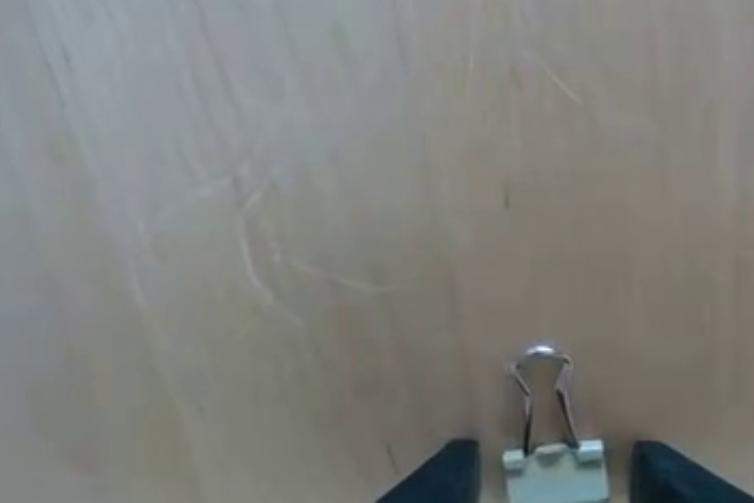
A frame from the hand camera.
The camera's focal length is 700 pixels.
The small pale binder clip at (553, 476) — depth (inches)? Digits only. 3.8
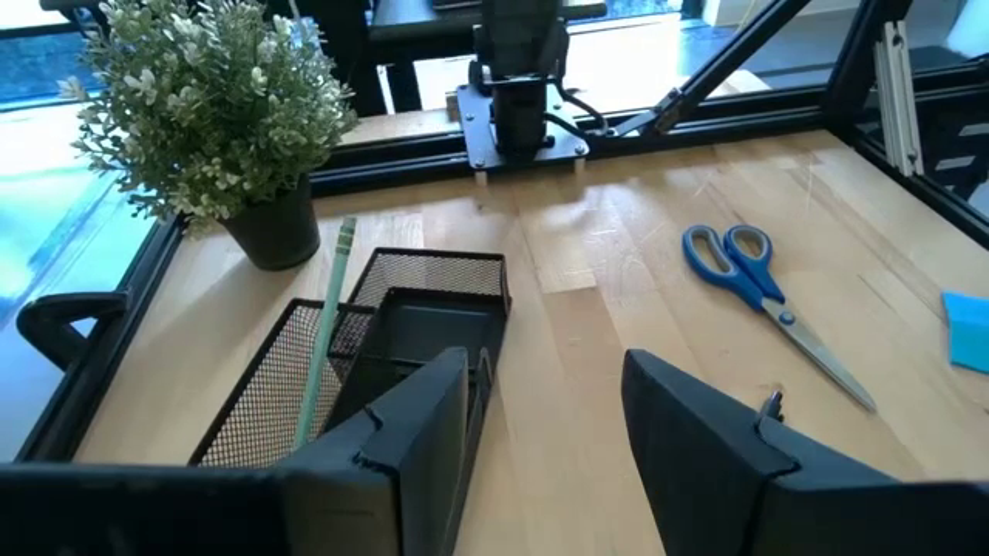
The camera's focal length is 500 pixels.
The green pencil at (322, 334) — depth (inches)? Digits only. 10.6
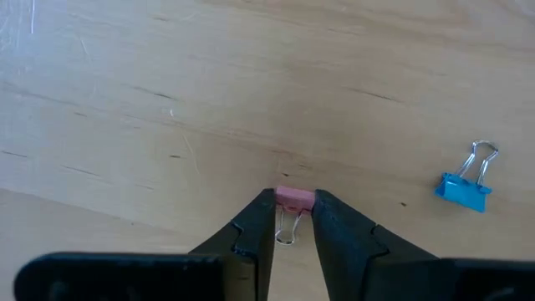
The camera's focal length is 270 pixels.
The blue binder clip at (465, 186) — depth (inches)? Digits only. 3.8
